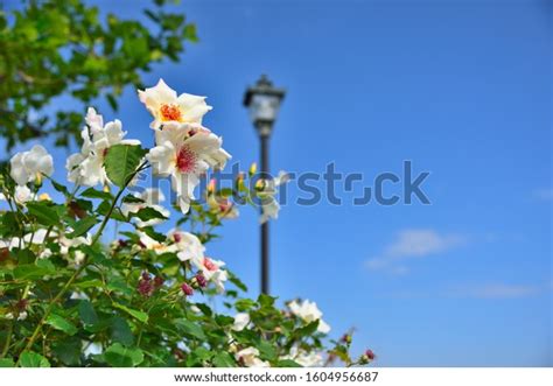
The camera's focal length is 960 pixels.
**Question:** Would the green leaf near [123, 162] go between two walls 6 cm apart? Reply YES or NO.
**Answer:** YES

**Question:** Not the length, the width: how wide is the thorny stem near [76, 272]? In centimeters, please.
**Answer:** 0.5 cm

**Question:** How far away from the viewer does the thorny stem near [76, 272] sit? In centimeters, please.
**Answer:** 110.8 cm

